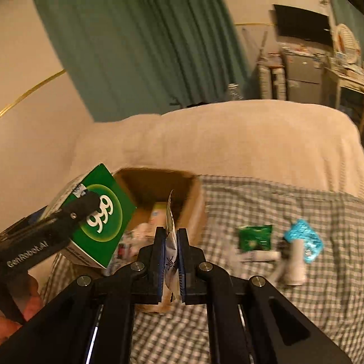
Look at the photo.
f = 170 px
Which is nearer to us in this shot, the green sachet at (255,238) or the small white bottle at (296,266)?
The small white bottle
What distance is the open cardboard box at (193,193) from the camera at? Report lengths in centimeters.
31.6 centimeters
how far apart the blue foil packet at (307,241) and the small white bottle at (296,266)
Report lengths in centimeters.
7.6 centimeters
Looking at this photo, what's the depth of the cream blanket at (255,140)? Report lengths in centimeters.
48.1 centimeters
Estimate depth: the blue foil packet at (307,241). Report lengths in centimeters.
29.4 centimeters
